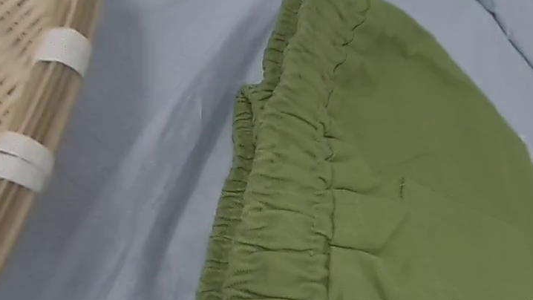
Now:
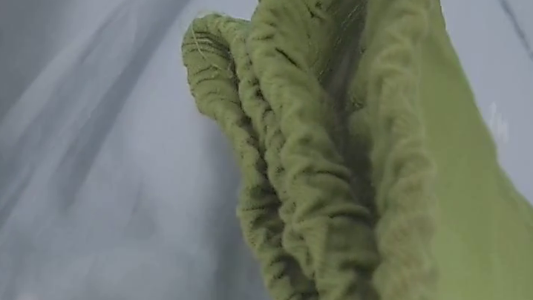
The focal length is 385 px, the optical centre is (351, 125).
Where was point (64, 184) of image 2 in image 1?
[158, 254]
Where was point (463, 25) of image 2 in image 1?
[478, 67]
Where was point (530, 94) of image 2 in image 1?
out of view
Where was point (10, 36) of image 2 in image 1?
[94, 125]
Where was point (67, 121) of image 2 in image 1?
[154, 196]
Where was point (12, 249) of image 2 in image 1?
out of view
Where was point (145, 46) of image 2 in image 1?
[212, 124]
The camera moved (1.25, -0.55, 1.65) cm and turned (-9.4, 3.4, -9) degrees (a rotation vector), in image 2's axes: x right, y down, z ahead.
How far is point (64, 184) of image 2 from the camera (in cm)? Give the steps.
Same point in image 1: (158, 254)
Lens distortion: too large to triangulate
Depth ≈ 10.1 cm
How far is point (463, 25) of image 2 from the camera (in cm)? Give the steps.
Same point in image 1: (478, 67)
Lens distortion: small
With the camera's turn undone = (478, 67) rotated by (9.4, -3.4, 9) degrees = (470, 22)
Disparity in x = 470 − 463 = 7 px, too small to triangulate
Depth ≈ 37.7 cm
